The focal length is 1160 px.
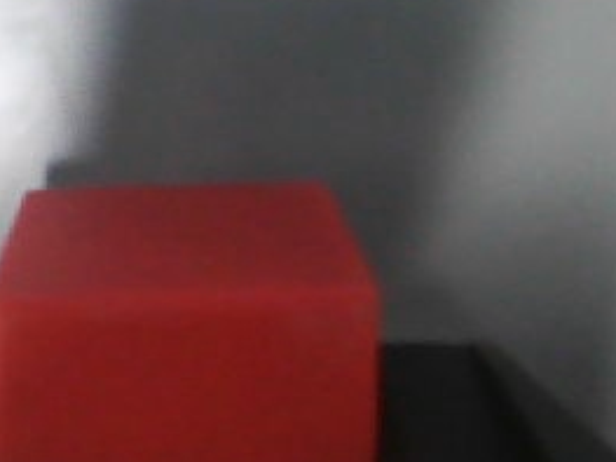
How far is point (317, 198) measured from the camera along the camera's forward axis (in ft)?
0.401

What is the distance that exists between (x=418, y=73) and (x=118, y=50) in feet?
0.122

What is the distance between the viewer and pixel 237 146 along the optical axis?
0.473 feet

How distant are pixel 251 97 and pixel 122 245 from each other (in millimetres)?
41

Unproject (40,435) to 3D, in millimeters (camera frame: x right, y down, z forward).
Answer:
(-22, 17, 97)

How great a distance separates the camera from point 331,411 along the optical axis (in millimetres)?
100

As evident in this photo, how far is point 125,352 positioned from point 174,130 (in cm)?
5.2

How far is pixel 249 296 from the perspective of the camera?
97 mm

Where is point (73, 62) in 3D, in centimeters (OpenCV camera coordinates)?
(-2.8, -2.0, 13.8)

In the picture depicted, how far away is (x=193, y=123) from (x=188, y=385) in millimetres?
52

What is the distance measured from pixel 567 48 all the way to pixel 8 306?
83 millimetres

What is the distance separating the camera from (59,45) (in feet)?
0.451

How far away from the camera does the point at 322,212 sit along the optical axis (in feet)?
0.387

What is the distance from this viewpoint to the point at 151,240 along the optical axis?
108 millimetres

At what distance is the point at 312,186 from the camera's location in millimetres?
127

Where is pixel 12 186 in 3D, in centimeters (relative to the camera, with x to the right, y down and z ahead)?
(-3.7, -0.5, 14.1)

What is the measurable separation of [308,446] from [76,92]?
5.9 cm

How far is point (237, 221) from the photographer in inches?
4.53
